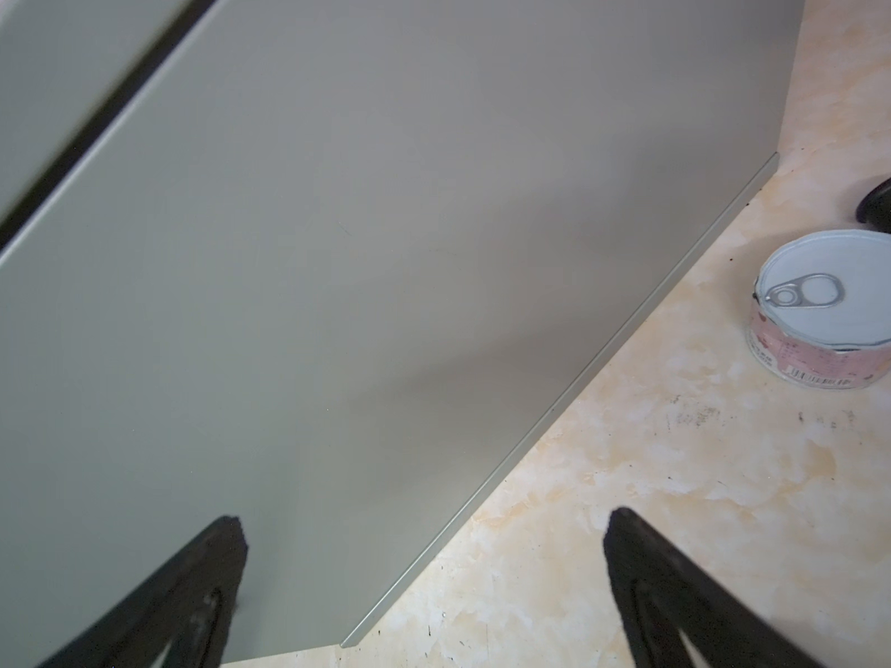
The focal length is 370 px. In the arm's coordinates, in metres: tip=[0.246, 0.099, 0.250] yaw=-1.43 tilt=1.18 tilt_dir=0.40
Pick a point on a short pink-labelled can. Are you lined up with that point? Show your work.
Short pink-labelled can: at (852, 290)
Spot straight below the gripper: (601, 580)
Offset right in the image: about 0.181 m
Offset up in the image: about 0.120 m
Image right, in the arm's axes = (cos(yaw), sin(yaw)) = (cos(-1.43), sin(-1.43)) = (0.140, -0.990)
Image up, in the arm's axes = (-sin(yaw), cos(yaw)) = (0.990, 0.140)
Move = offset right * image right + offset up * image up = 0.181 * (0.140, -0.990) + 0.120 * (0.990, 0.140) = (0.144, -0.162) m
Goal = tip + move = (0.246, 0.099) + (0.144, -0.162) = (0.390, -0.063) m
Length of the move = sqrt(0.144^2 + (-0.162)^2) = 0.217 m
Lined up (within 0.02 m)? 0.217 >= 0.02, so no
